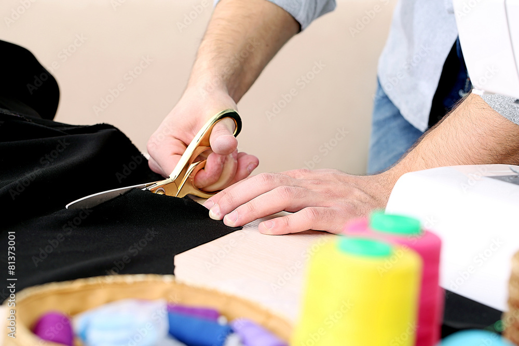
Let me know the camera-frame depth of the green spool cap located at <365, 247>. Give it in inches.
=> 15.1 inches
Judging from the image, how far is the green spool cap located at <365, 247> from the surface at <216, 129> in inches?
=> 15.7 inches
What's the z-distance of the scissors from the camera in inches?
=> 28.8 inches
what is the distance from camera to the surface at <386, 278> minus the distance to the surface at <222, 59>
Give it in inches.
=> -23.4 inches
